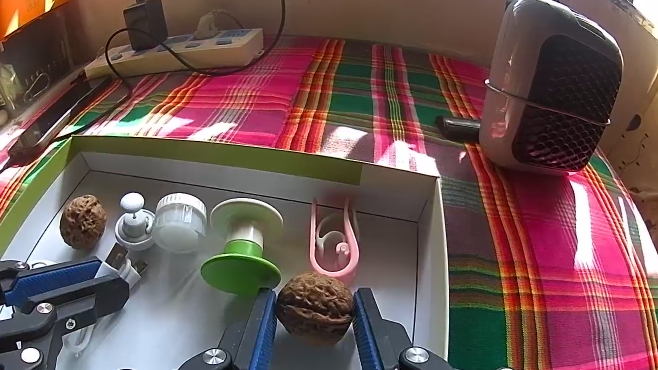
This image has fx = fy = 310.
<question>The walnut at (314, 303) — how wide is it in reality?</question>
<answer>~0.029 metres</answer>
<question>Need to know the nearer one: the walnut at (314, 303) or the pink clip.</question>
<answer>the walnut</answer>
<question>Estimate, in the real 3D scene, the distance from the small jar at (181, 215) to the walnut at (314, 303).</question>
<answer>~0.074 metres</answer>
<question>In this picture, how far from the camera is the small jar?</question>
<answer>~0.134 metres</answer>
